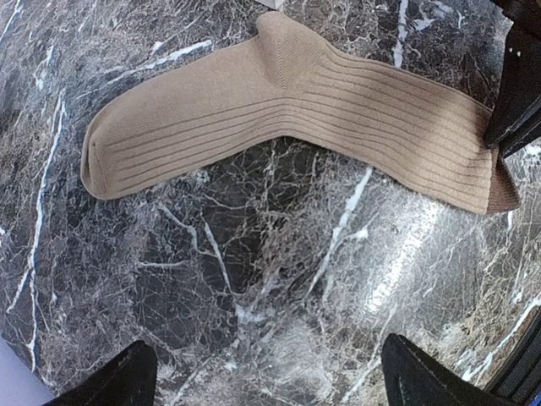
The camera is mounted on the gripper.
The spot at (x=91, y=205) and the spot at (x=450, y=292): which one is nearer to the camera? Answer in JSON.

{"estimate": "spot at (x=450, y=292)"}

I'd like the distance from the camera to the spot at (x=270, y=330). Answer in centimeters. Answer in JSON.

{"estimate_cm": 17}

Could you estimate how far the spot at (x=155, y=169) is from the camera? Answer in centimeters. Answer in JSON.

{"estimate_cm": 17}

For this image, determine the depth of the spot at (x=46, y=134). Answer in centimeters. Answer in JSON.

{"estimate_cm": 19}

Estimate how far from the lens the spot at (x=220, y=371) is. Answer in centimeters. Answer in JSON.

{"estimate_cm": 18}

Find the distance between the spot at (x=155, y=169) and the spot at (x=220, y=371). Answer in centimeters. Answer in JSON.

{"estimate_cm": 14}

